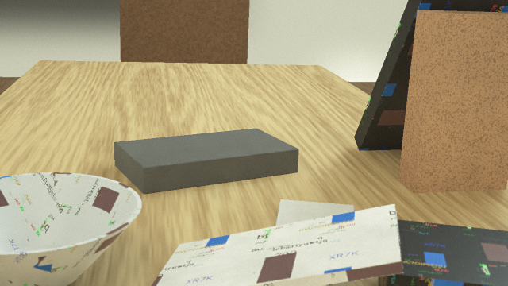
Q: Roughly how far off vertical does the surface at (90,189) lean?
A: 40°
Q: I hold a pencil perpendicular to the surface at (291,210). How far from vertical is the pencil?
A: 0°
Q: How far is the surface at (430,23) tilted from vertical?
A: 1°
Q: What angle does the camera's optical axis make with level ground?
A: 16°
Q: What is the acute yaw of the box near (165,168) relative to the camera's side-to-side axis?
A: 29°
